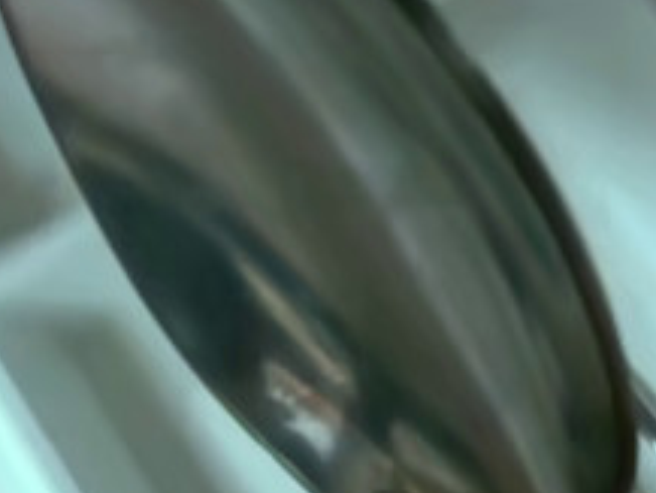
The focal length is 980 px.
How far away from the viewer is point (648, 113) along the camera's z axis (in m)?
0.297

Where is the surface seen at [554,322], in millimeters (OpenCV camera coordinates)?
(16, 5, 70)

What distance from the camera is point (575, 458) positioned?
0.074 meters

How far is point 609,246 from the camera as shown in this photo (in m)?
0.327

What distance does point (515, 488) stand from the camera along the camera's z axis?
0.076 m

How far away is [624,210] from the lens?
0.322 m

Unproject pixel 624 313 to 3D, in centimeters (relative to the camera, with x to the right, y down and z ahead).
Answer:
(10.0, 2.3, 32.3)

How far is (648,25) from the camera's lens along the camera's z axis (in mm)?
303

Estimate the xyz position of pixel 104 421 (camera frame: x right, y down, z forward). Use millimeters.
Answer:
(-64, 51, 288)

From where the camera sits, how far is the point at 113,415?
0.290 m

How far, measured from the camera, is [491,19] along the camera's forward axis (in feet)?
1.064

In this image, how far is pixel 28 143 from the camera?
32.8cm
